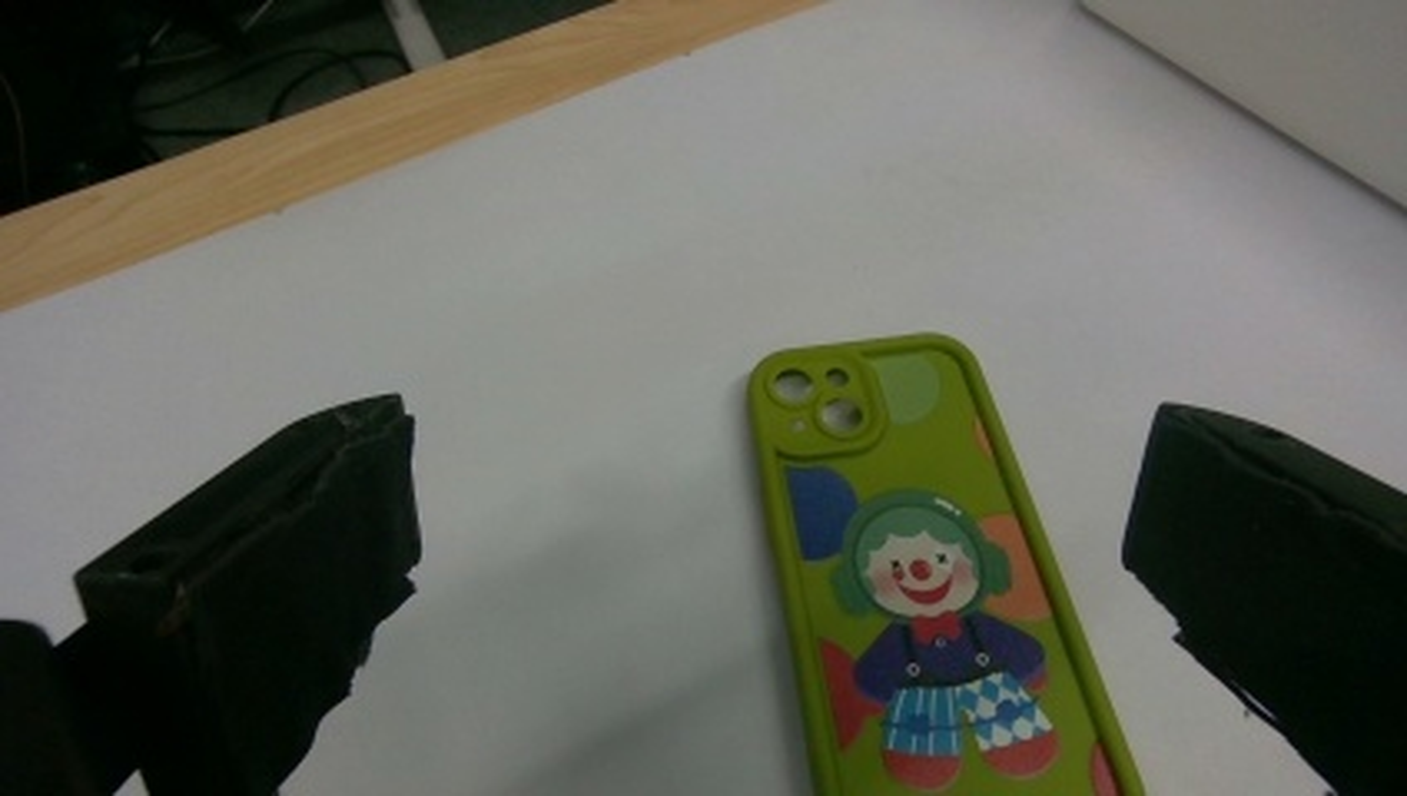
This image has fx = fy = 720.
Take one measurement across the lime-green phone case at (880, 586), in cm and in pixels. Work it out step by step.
Physical size ≈ 7.4 cm
Edges: (786, 603), (1050, 557)
Apparent size = √((1050 − 786)² + (603 − 557)²) = 268 px
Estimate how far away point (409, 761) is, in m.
0.189
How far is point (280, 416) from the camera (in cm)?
24.9
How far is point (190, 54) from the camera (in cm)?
148.1
